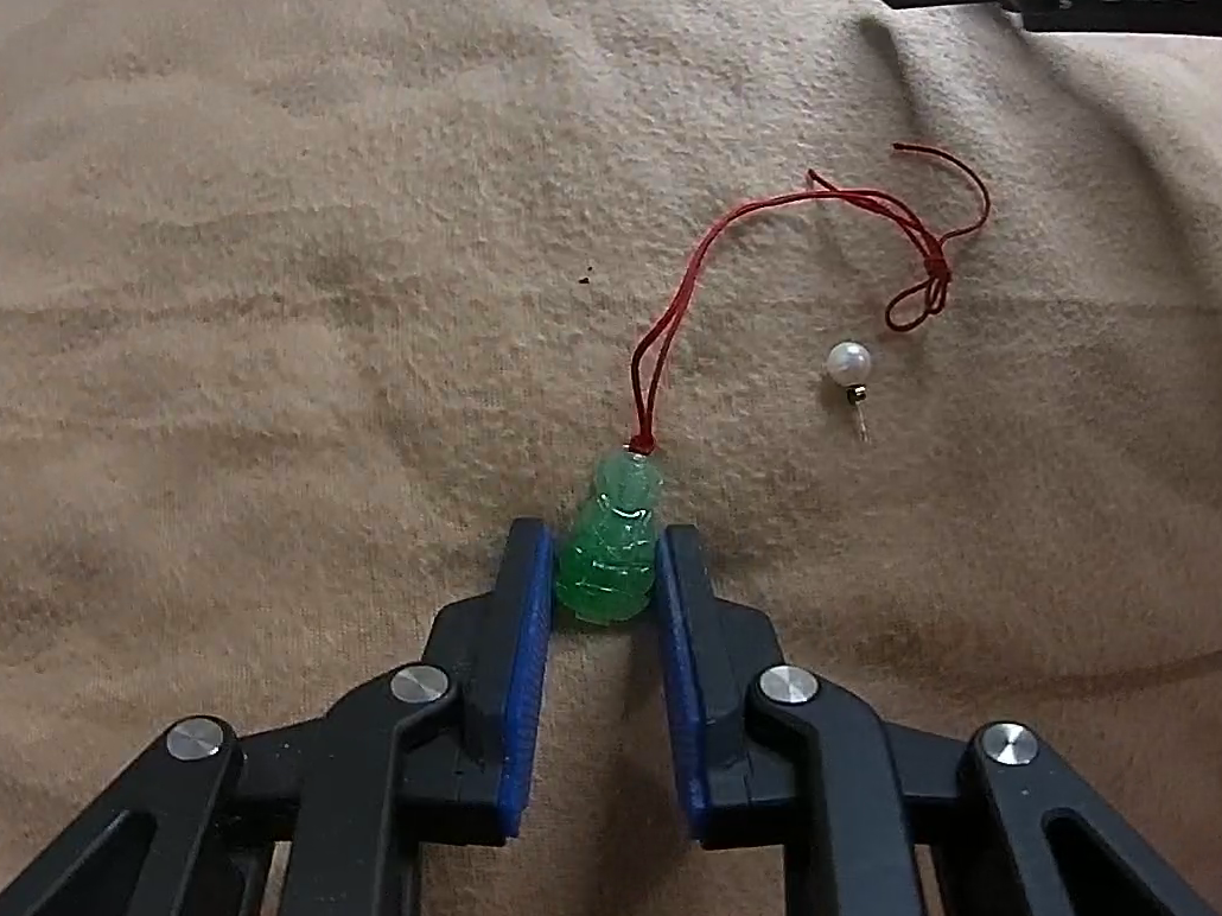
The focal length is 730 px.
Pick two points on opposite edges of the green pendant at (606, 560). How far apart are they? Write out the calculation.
Physical size ≈ 2.9 cm
Endpoints: (600, 622), (617, 450)
Apparent size = √((617 − 600)² + (622 − 450)²) = 173 px
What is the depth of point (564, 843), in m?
0.098
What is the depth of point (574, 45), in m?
0.166
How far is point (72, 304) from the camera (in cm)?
13.2
